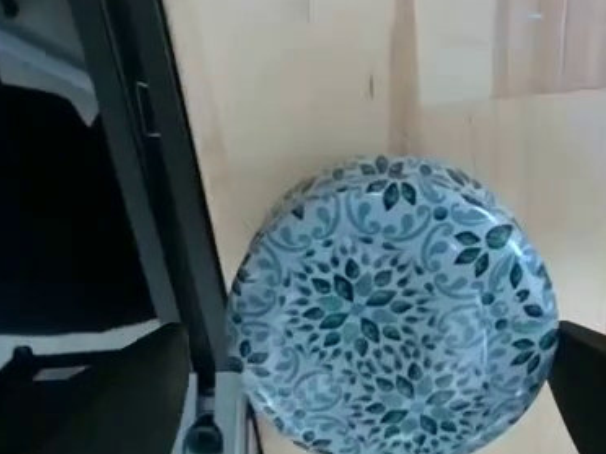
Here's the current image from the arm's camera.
Q1. Tell me the gap between the fingertips and the blue-patterned puck near (393,309). Measure in centimeters.
A1. 1.2 cm

